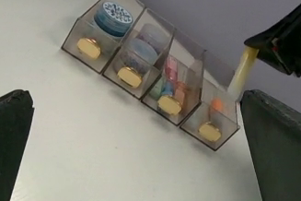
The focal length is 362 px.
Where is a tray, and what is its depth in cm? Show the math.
Pixel: (75, 38)
Edge pixels: (84, 13), (236, 118)
Size in pixels = √((236 − 84)² + (118 − 13)²) = 185 px
Real size ≈ 30.9 cm
Depth = focal length × real size / size in pixels = 362 × 30.9 / 185 = 60.5 cm
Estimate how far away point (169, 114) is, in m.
0.598
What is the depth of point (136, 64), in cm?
57.2
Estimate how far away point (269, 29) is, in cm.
57.5
